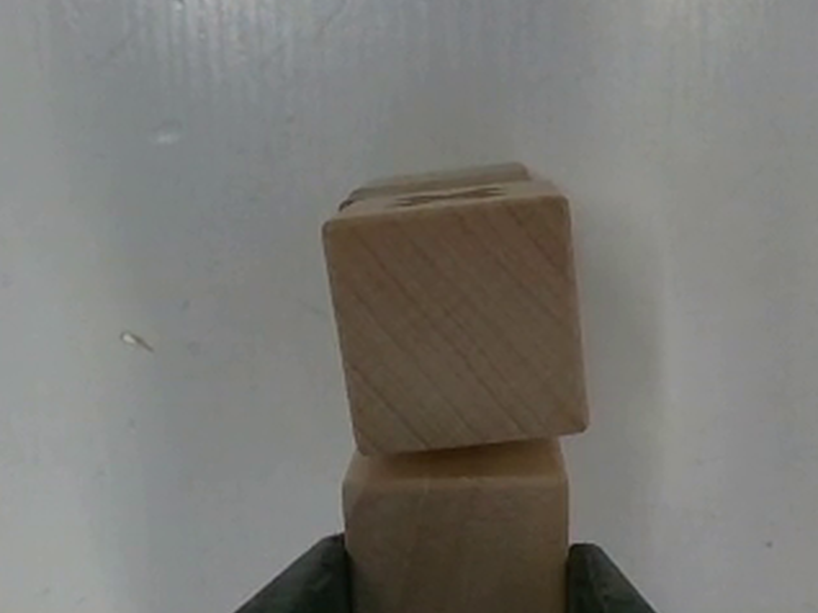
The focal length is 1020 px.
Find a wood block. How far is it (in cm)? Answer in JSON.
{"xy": [456, 531], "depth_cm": 13.2}
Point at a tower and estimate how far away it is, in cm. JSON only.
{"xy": [451, 315], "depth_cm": 12.4}
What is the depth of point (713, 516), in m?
0.212
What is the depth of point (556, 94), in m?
0.186
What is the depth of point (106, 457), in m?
0.208
